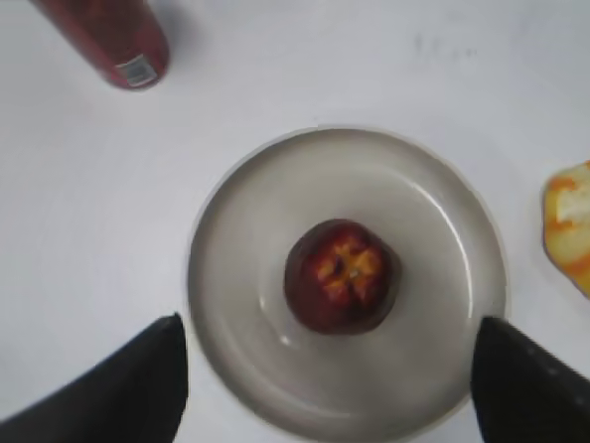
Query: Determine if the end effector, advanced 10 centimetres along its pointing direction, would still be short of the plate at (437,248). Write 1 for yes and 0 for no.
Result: 1
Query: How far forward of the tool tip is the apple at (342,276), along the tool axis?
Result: 14.0 centimetres.
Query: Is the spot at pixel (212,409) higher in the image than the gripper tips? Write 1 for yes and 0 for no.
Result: 0.
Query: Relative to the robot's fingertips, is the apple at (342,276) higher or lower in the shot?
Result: Higher.
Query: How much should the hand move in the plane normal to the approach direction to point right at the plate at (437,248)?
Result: Right 8.0 centimetres and down 6.7 centimetres.
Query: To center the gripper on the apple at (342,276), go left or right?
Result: Right.
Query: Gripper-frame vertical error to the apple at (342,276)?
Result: Down 5.2 centimetres.
